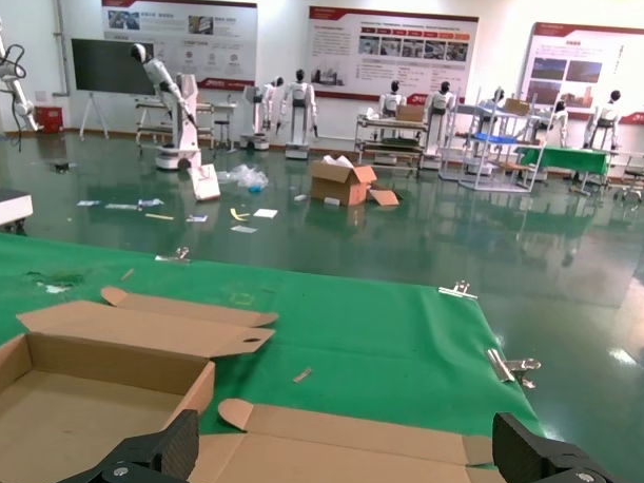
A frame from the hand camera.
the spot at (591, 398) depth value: 71.5 inches.
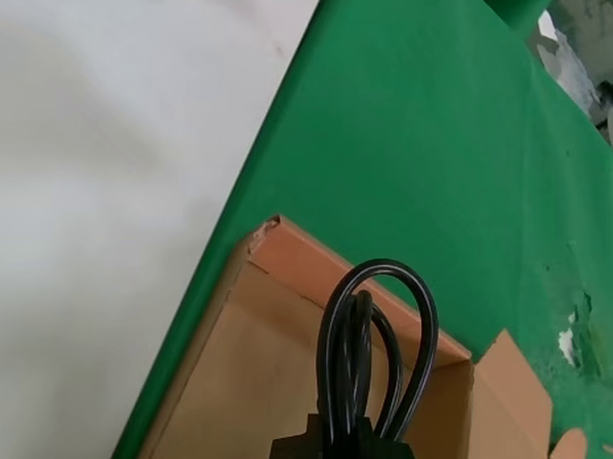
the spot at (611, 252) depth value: 27.2 inches.
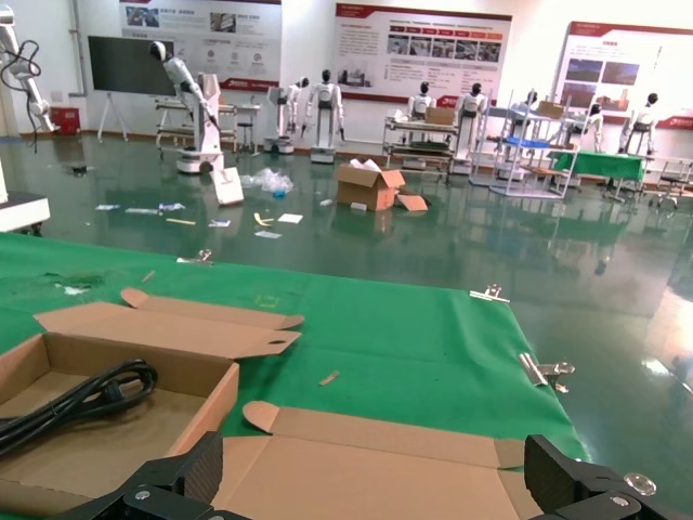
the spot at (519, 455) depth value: 17.4 inches.
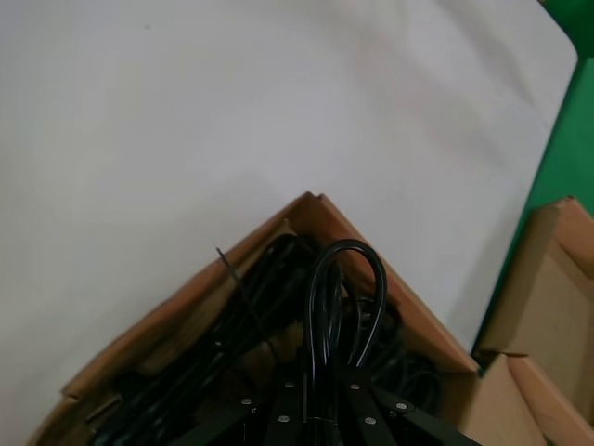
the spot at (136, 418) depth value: 7.0 inches.
